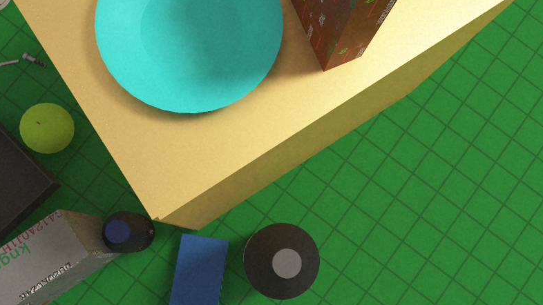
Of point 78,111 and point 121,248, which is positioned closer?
point 121,248

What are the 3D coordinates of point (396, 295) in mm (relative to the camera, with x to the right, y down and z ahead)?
(195, 223, 906)

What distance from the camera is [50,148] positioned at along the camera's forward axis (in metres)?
0.863

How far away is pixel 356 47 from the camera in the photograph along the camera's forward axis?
47.3 cm

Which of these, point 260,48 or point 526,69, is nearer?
point 260,48

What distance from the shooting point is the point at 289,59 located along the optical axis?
0.510m

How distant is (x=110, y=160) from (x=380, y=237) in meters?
0.439

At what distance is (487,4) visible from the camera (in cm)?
52.6

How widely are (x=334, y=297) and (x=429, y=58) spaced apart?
1.442 ft

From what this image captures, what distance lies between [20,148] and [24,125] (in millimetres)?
42

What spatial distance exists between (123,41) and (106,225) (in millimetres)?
371

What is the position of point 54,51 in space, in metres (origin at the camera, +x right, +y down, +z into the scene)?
(-0.183, -0.085, 0.500)

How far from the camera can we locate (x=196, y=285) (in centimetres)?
86.0

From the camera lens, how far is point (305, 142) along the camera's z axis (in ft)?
2.094

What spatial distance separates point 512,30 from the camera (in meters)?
0.981

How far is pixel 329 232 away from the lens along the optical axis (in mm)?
915

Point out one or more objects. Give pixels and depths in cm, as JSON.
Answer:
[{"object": "plate", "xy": [188, 42], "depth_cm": 50.3}, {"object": "box", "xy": [197, 279], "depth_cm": 86.2}, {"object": "bolt", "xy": [34, 60], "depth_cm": 92.3}]
